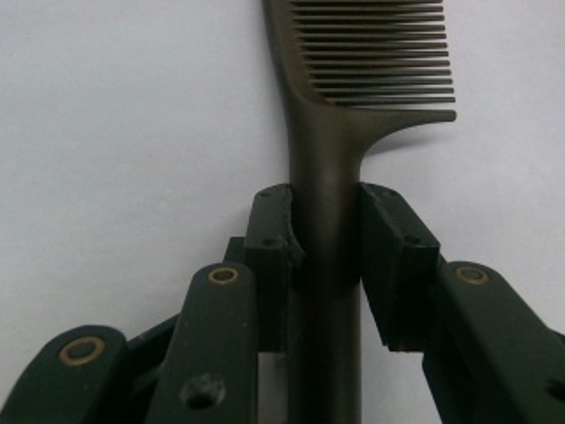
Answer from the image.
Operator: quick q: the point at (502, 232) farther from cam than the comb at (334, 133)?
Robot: yep
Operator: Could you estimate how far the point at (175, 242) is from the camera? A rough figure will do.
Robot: I'd say 11 centimetres.
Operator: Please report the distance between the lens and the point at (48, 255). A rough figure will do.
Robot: 10 centimetres.
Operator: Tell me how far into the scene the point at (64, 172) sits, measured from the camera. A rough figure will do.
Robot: Around 11 centimetres.
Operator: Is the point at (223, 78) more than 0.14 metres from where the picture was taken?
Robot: nope
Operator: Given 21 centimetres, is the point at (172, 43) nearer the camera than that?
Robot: yep
